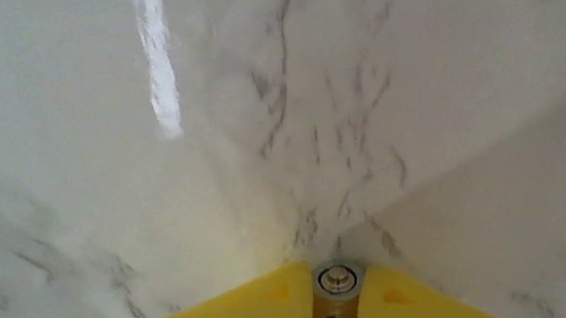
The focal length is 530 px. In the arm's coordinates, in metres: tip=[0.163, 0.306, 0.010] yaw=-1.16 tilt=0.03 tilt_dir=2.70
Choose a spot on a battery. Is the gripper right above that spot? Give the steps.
Battery: at (337, 280)
Going straight down, the gripper lands at: (336, 294)
Offset right in the image ≈ 0.001 m
Offset up in the image ≈ 0.006 m
Image right, in the arm's axes = (cos(yaw), sin(yaw)) = (cos(-1.16), sin(-1.16)) = (0.399, -0.917)
Image up, in the arm's axes = (-sin(yaw), cos(yaw)) = (0.917, 0.399)
Move = offset right × image right + offset up × image up = 0.001 × (0.399, -0.917) + 0.006 × (0.917, 0.399) = (0.006, 0.001) m
Target = tip + move = (0.163, 0.306) + (0.006, 0.001) = (0.169, 0.307) m
Length of the move = √(0.006² + 0.001²) = 0.006 m
Lined up (within 0.02 m)? 0.006 < 0.02, so yes
